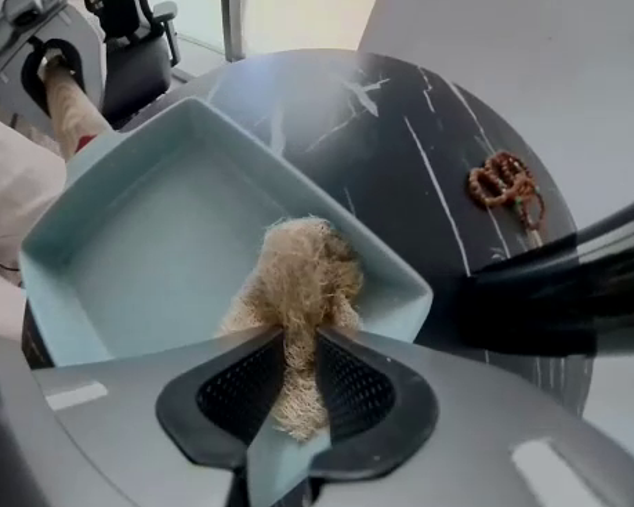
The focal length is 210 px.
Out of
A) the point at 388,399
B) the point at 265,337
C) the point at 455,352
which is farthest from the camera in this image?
the point at 455,352

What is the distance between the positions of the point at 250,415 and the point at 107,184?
0.16 metres

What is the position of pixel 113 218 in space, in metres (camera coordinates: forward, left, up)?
(0.106, 0.140, 0.019)

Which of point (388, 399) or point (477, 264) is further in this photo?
point (477, 264)

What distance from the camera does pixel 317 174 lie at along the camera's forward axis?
154mm

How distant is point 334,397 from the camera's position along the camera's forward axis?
9.8cm

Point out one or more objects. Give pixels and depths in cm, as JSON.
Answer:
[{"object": "tan fibre scrubber", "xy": [304, 268], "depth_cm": 11.0}]

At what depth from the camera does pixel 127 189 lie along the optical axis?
107mm

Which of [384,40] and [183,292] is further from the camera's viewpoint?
[384,40]

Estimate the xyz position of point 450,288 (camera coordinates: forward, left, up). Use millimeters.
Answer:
(160, -110, -31)

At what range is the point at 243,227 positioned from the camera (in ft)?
0.42

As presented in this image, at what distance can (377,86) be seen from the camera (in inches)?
8.07

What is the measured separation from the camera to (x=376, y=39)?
1.342 feet

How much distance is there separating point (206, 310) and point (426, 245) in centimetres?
16.7

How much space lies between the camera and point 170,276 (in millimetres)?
111

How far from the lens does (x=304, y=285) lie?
111 millimetres

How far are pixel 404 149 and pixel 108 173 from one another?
9.68 inches

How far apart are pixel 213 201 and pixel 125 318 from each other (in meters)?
0.10
